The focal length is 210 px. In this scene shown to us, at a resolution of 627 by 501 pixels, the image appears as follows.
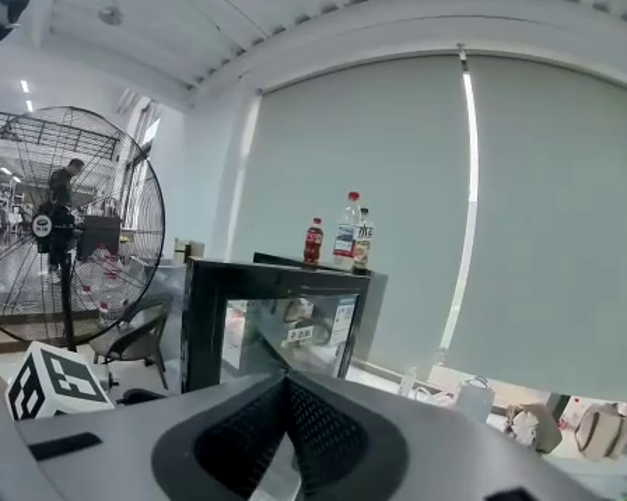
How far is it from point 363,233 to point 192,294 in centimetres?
63.6

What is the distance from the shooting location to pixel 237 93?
1727mm

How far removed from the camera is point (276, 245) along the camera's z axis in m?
1.616

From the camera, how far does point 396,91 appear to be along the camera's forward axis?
122.3 cm

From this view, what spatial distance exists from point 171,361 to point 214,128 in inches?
87.26

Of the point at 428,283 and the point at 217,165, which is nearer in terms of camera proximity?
the point at 428,283

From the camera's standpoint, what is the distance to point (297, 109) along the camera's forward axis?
5.320 feet

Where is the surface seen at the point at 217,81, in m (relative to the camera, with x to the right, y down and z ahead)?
(-0.985, -1.874, 1.857)

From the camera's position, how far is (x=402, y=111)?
3.953 feet

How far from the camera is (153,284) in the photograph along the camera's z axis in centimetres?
127.4

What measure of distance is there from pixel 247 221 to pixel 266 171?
1.527 ft

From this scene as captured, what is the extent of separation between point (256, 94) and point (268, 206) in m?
1.229

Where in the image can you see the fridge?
[272, 312]

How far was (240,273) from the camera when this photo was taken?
0.247 metres

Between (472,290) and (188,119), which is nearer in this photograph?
(472,290)

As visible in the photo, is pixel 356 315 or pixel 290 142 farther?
pixel 290 142

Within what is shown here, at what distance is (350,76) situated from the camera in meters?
1.398

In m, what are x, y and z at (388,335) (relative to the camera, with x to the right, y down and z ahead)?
(0.442, 0.482, 1.149)
